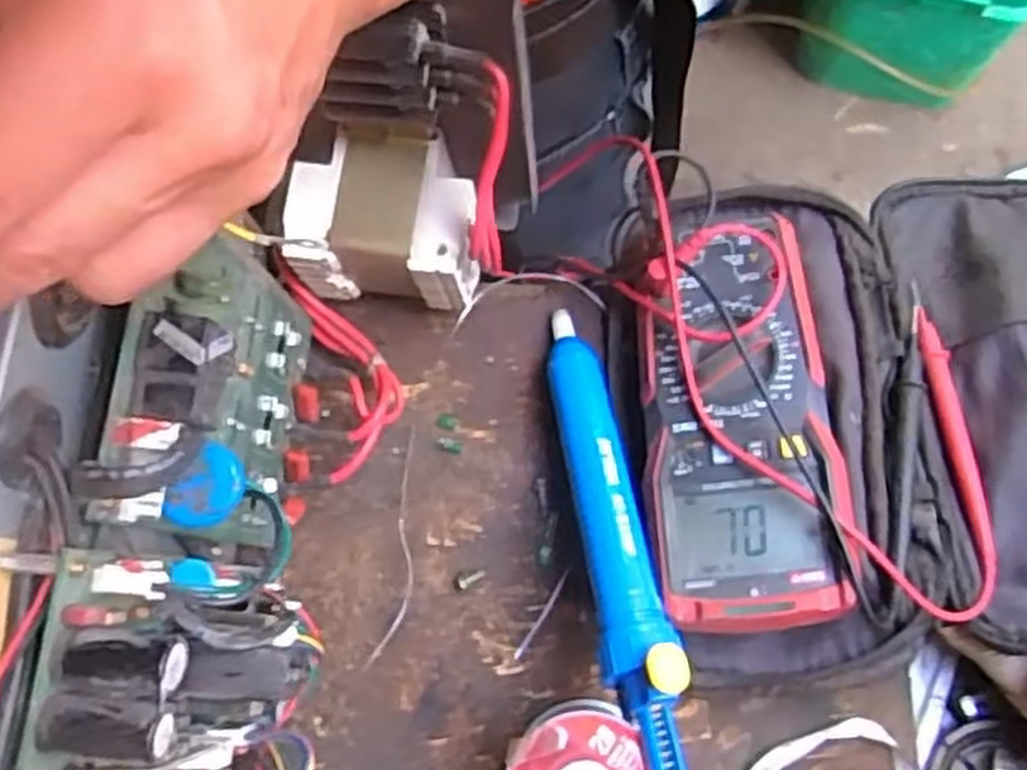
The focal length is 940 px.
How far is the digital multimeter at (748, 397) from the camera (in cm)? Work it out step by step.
Endpoints: (698, 227), (774, 631)
Physical size: about 18.4 cm
Size in pixels = sqrt((774 - 698)^2 + (631 - 227)^2) = 411 px
Distance = focal length * physical size / size in pixels = 940 * 18.4 / 411 = 42.1 cm
